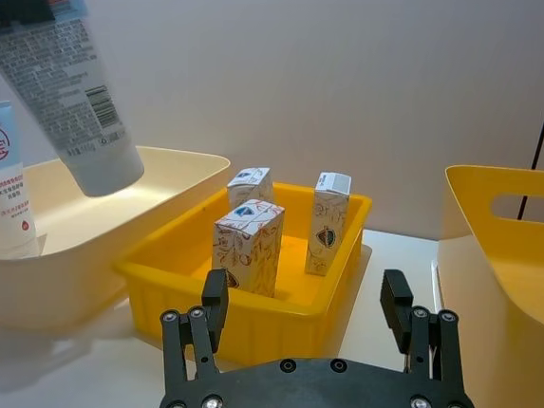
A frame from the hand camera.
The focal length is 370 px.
Operator: What distance is the surface at (338, 228) from the camera at? A rough figure will do.
Robot: 38cm.
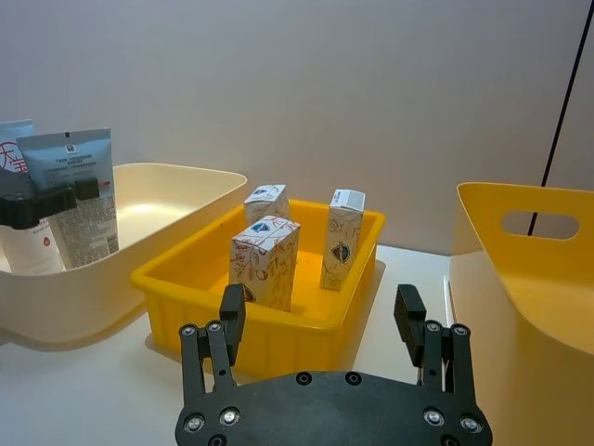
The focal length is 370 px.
Operator: What distance is the surface at (70, 341) from the camera at? A rough figure will do.
Robot: 32cm.
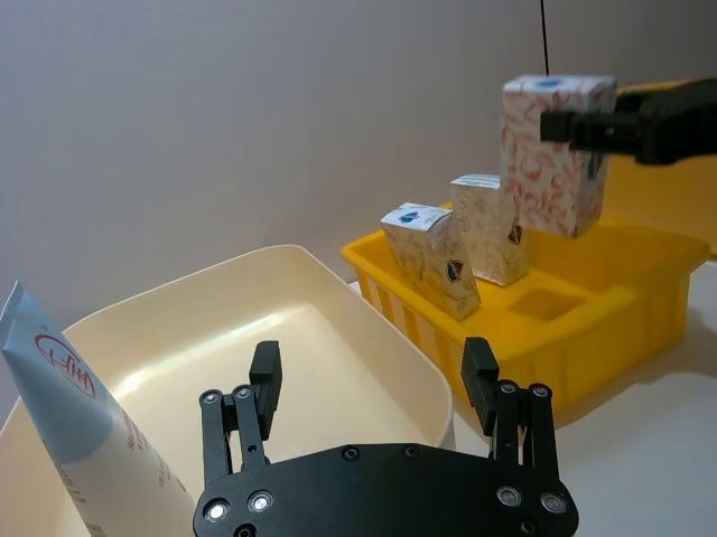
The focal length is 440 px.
Operator: What distance is the surface at (179, 68) from the camera at? A rough figure will do.
Robot: 40cm.
